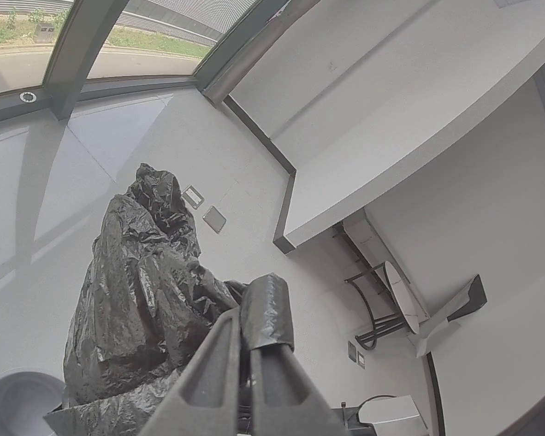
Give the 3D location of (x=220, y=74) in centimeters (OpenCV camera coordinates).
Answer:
(-44.1, -127.4, 185.2)

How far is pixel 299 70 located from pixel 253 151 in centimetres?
91.9

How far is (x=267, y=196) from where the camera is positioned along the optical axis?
6.230 ft

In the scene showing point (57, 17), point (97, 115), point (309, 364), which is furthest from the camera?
point (309, 364)

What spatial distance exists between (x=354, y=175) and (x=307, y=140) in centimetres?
109.6

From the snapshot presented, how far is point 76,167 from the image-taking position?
72.0 centimetres

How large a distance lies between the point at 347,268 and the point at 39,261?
2496 millimetres

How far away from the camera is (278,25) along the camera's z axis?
160.5cm

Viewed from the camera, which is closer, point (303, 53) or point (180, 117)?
point (180, 117)

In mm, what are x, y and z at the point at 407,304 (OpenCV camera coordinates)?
(1187, 768, 1947)

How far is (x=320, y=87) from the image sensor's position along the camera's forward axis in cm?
210.2

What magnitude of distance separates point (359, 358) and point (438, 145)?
5.204 feet

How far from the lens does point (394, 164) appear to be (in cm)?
121.5

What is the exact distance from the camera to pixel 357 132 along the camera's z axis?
2.060 m

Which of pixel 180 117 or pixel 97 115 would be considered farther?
pixel 180 117

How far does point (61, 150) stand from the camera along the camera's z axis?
0.683 metres

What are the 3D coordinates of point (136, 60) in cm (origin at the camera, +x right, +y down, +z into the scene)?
(-78.2, -92.1, 106.6)

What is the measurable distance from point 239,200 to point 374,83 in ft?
5.657

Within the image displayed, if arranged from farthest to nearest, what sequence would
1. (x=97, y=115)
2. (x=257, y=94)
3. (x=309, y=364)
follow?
1. (x=257, y=94)
2. (x=309, y=364)
3. (x=97, y=115)

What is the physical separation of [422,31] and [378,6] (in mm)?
467

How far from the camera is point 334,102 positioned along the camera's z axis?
85.17 inches

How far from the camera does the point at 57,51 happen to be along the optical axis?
1.787ft

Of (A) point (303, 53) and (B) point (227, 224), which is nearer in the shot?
(B) point (227, 224)
